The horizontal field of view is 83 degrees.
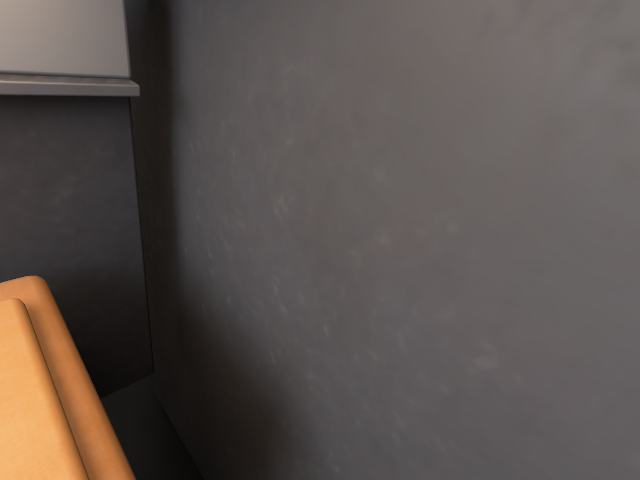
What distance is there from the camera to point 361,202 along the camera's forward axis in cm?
57.2

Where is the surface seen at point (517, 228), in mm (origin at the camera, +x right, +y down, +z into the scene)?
(226, -13, 413)

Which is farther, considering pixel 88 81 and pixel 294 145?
pixel 88 81

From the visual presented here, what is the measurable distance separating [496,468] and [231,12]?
0.885 m

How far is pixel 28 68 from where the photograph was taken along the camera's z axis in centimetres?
66.0

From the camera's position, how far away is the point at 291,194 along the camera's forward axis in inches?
27.37

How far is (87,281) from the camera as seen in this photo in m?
0.960

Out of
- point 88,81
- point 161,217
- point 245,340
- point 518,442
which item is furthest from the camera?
point 161,217

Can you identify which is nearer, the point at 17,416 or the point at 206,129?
the point at 17,416

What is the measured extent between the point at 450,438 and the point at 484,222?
1.149 feet

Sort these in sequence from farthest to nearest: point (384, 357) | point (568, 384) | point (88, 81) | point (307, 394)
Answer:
point (307, 394) → point (88, 81) → point (384, 357) → point (568, 384)

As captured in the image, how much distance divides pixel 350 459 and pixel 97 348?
810 mm

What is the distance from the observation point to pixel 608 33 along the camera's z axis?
0.318 metres

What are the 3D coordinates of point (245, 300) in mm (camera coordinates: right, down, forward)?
(-194, 157, 941)

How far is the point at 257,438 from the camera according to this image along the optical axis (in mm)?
1109

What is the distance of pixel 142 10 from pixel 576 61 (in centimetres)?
104.1

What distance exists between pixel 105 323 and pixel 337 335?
75.8 centimetres

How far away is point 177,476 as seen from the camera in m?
1.682

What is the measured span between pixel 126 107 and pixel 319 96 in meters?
0.503

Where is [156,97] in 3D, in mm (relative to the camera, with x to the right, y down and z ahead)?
(-465, -406, 1029)

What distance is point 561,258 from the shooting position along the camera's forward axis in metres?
0.388

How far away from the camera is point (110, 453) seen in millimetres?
519

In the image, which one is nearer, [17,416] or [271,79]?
[17,416]
